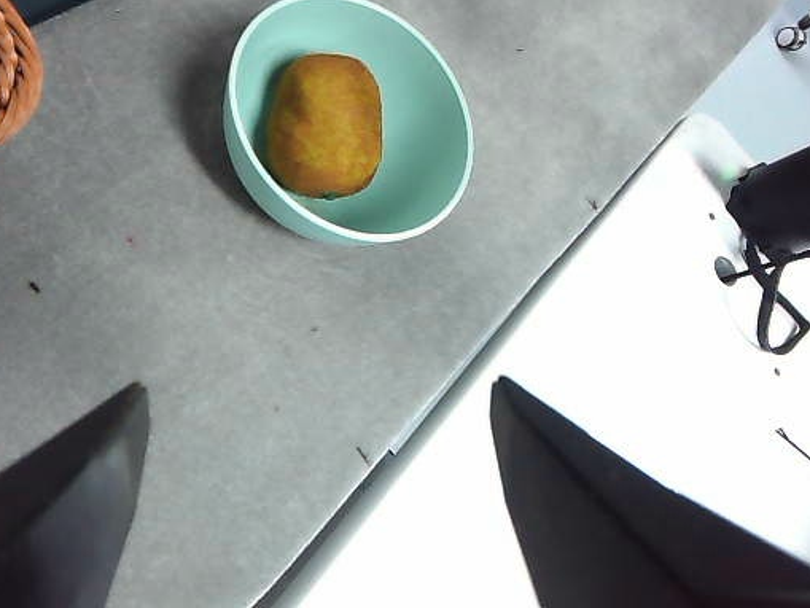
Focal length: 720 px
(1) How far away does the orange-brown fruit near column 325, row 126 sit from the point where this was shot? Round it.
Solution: From the viewpoint of this photo, the orange-brown fruit near column 325, row 126 is 32cm away.
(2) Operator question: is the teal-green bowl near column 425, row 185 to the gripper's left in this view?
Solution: No
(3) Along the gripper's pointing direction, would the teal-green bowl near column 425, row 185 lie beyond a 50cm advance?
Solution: No
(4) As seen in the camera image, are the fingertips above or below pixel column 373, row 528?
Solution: In the camera image, the fingertips are above pixel column 373, row 528.
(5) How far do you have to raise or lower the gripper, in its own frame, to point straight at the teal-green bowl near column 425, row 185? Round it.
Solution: In the gripper frame, the vertical correction needed to align with the teal-green bowl near column 425, row 185 is 3cm down.
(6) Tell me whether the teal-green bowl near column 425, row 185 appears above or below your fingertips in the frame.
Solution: In the frame, the teal-green bowl near column 425, row 185 is above the fingertips.
